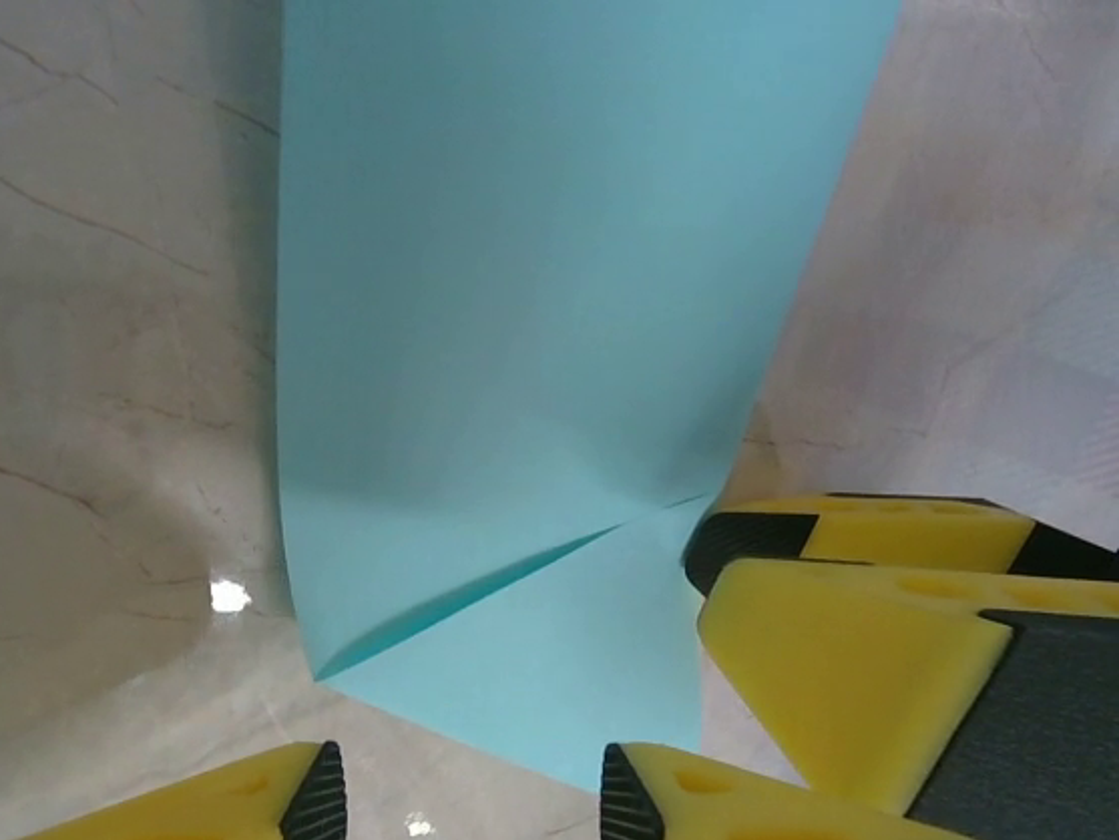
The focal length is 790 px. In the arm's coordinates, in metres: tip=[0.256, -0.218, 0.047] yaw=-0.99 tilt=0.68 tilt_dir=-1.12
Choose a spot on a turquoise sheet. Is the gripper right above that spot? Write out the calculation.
Turquoise sheet: pixel (537, 302)
Where the gripper would land: (339, 648)
Error right in the image ≈ 0.035 m
Error up in the image ≈ 0.044 m
Image right, in the arm's axes = (cos(yaw), sin(yaw)) = (cos(-0.99), sin(-0.99)) = (0.549, -0.836)
Image up, in the arm's axes = (-sin(yaw), cos(yaw)) = (0.836, 0.549)
Move = error right * image right + error up * image up = 0.035 * (0.549, -0.836) + 0.044 * (0.836, 0.549) = (0.056, -0.005) m
New position = tip + move = (0.256, -0.218) + (0.056, -0.005) = (0.312, -0.223) m
Distance to move = sqrt(0.056^2 + (-0.005)^2) = 0.056 m
Lined up (within 0.02 m)? 0.056 >= 0.02, so no
